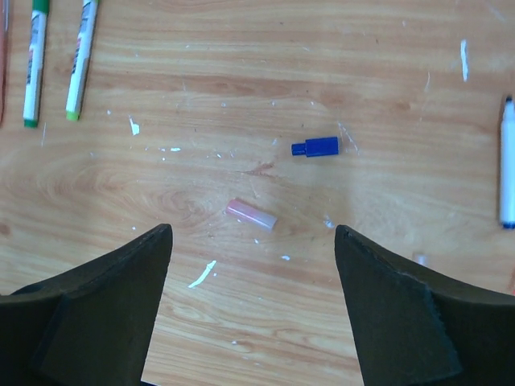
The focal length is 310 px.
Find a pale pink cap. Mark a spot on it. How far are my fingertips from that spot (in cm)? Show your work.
Where the fingertips would meet: pixel (241, 232), depth ≈ 14.9 cm
Pale pink cap: pixel (242, 211), depth ≈ 25.0 cm
Forward = object depth - fingertip depth = 25.0 - 14.9 = 10.1 cm
Right of the fingertips ≈ -0.4 cm
Down from the fingertips ≈ -0.4 cm
Distance = sqrt(forward^2 + right^2 + down^2) = sqrt(10.1^2 + (-0.4)^2 + (-0.4)^2) = 10.1 cm
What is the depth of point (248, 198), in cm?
24.8
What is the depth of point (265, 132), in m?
0.241
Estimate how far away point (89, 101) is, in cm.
27.2
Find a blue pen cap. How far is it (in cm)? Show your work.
Pixel: (317, 146)
Edge pixels: (291, 149), (338, 145)
Apparent size = sqrt((338 - 291)^2 + (149 - 145)^2) = 47 px
Actual size ≈ 3.4 cm
Distance from the camera = focal length * actual size / apparent size = 310 * 3.4 / 47 = 22.4 cm
